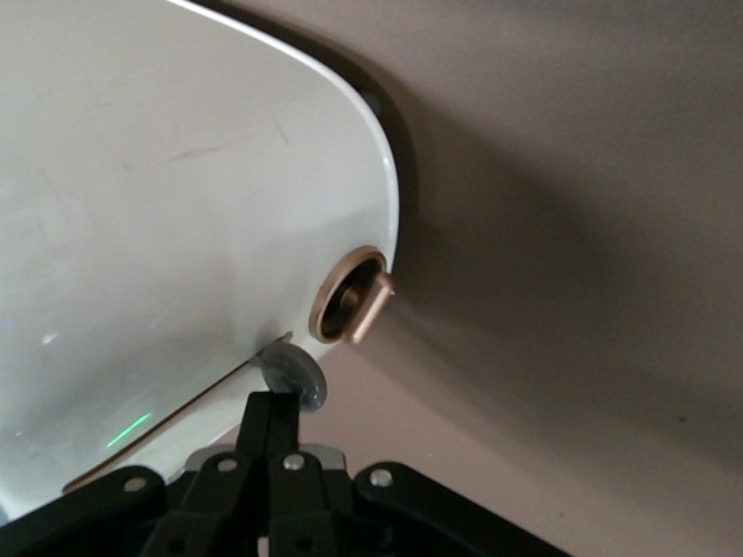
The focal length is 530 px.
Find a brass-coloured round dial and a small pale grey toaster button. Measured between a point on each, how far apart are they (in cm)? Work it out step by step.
Brass-coloured round dial: at (351, 298), depth ≈ 19.2 cm
Small pale grey toaster button: at (299, 378), depth ≈ 15.4 cm
Difference across the image ≈ 2.6 cm
Depth difference = 19.2 − 15.4 = 3.8 cm
Distance = √(difference across the image² + depth difference²) = √(2.6² + 3.8²) = 4.6 cm
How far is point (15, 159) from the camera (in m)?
0.133
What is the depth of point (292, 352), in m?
0.158
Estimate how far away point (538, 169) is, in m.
0.167
